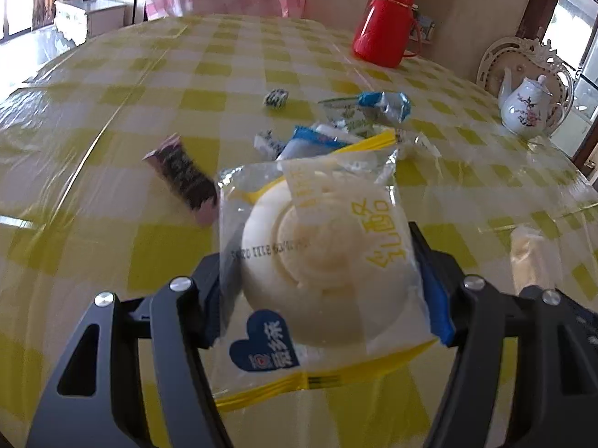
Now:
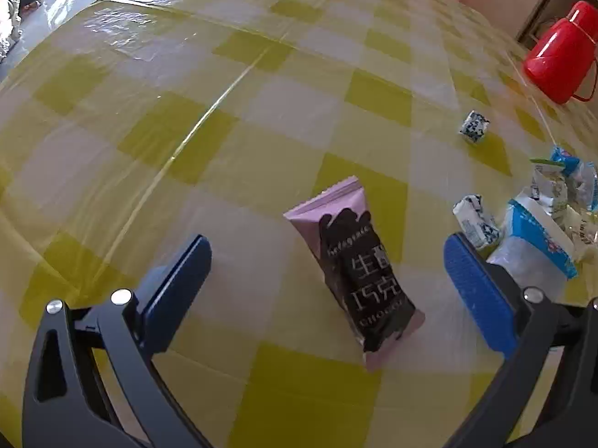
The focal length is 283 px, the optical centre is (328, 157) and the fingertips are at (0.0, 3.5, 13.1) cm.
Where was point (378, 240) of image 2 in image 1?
[185, 154]
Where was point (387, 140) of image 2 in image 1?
[206, 121]
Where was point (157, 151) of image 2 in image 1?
[76, 157]
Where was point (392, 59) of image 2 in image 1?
[215, 76]
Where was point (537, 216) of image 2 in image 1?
[320, 130]
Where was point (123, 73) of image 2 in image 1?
[47, 127]
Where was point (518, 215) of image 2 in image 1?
[298, 132]
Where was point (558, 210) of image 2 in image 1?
[356, 127]
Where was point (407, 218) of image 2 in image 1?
[218, 154]
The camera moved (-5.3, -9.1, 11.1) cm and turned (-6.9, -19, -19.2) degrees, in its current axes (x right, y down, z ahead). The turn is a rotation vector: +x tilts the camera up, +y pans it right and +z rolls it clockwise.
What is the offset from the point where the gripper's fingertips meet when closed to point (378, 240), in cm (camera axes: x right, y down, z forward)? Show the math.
Same point in image 1: (185, 154)
Lens distortion: too large to triangulate
Depth ≈ 11.9 cm
Right of the camera ≈ 2.2 cm
Down from the camera ≈ 3.7 cm
Offset = (right, down, depth) − fingertips = (2.2, 3.7, 11.9) − (0.0, 3.5, 13.1) = (2.2, 0.2, -1.2) cm
Between the fingers? maybe
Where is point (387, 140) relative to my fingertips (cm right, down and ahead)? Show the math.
Same point in image 1: (206, 121)
Lens distortion: too large to triangulate
Depth ≈ 20.2 cm
Right of the camera = (x − centre x) × depth / focal length = (387 − 328) × 20.2 / 283 = 4.2 cm
Down from the camera = (y − centre y) × depth / focal length = (140 − 157) × 20.2 / 283 = -1.2 cm
Offset = (right, down, depth) − fingertips = (4.2, -1.2, 20.2) − (0.0, 3.5, 13.1) = (4.2, -4.7, 7.1) cm
Between the fingers? no
